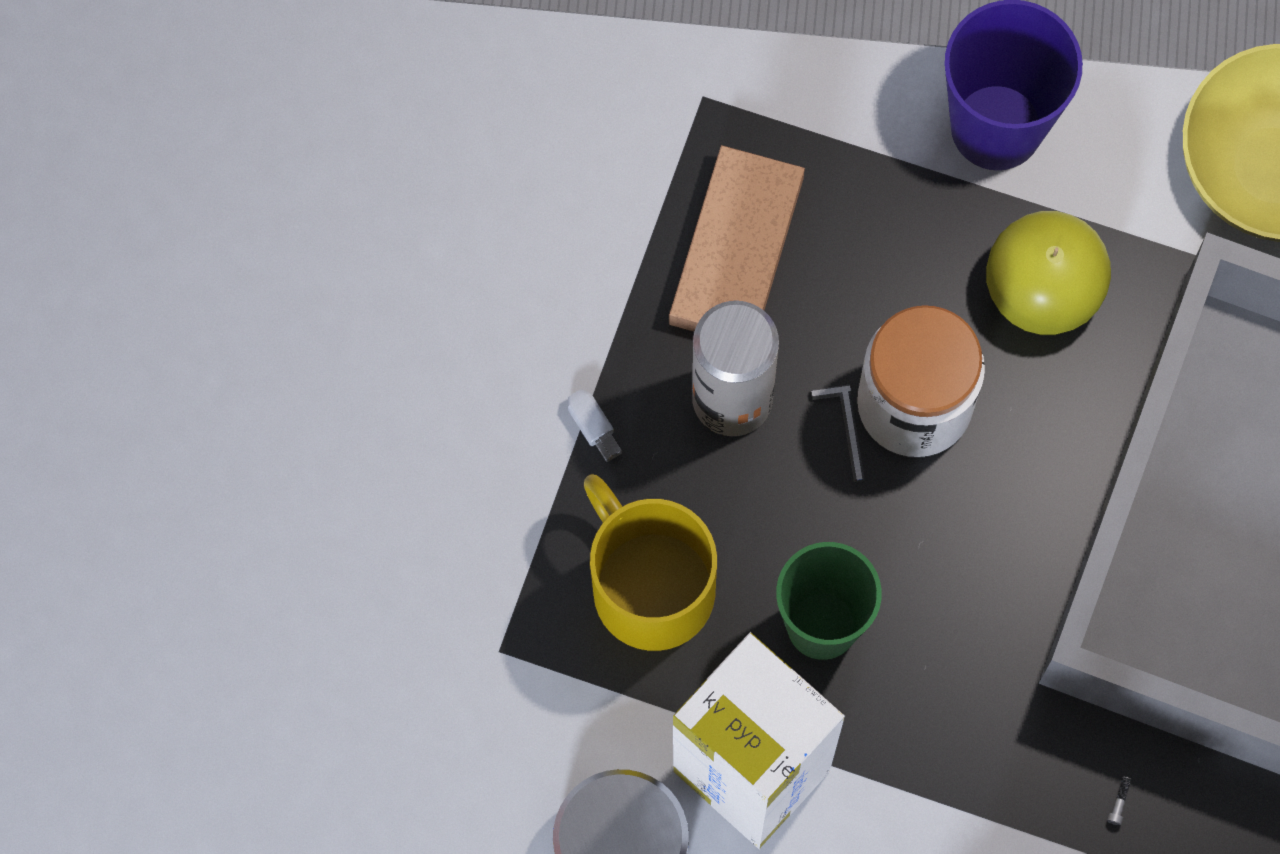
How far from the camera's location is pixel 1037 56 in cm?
213.2

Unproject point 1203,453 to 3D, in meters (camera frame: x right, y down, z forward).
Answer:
(0.368, 0.017, 2.117)

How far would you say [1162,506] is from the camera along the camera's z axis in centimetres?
210.7

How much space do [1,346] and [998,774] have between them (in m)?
0.712

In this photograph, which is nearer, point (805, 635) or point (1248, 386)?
point (805, 635)

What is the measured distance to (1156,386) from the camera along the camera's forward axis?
6.740 feet

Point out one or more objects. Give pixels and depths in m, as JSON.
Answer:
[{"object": "box", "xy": [755, 740], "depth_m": 1.873}, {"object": "hex key", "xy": [848, 423], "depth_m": 2.121}]

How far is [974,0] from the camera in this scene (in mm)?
3164

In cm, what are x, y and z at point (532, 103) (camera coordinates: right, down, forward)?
(-7.3, -21.9, 219.1)

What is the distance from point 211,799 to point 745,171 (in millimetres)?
539

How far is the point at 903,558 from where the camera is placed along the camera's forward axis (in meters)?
2.103

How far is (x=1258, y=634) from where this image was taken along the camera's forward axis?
2084 mm

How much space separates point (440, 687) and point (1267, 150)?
65.8cm

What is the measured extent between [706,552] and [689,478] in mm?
75

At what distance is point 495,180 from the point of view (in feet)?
7.141

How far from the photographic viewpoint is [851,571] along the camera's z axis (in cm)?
203.6

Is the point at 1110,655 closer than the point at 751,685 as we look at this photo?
No

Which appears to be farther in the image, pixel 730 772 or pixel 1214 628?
pixel 1214 628
